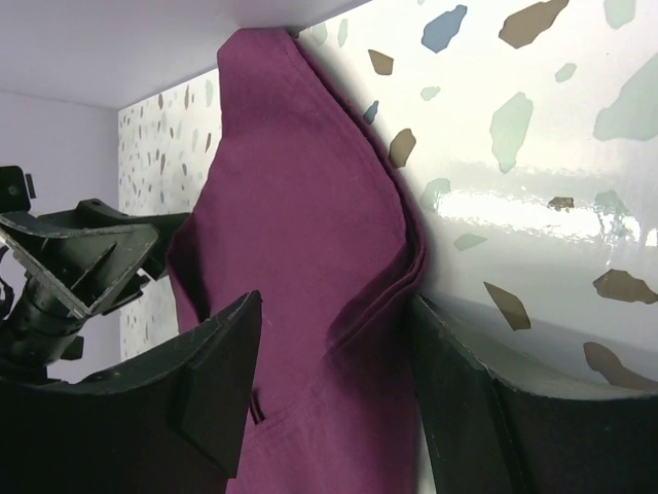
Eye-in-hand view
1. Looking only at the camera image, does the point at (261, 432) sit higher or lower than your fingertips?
lower
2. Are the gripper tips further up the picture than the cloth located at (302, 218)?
no
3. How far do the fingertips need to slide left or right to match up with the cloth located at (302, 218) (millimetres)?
left by 16 mm
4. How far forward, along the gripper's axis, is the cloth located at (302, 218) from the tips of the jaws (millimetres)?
61 mm
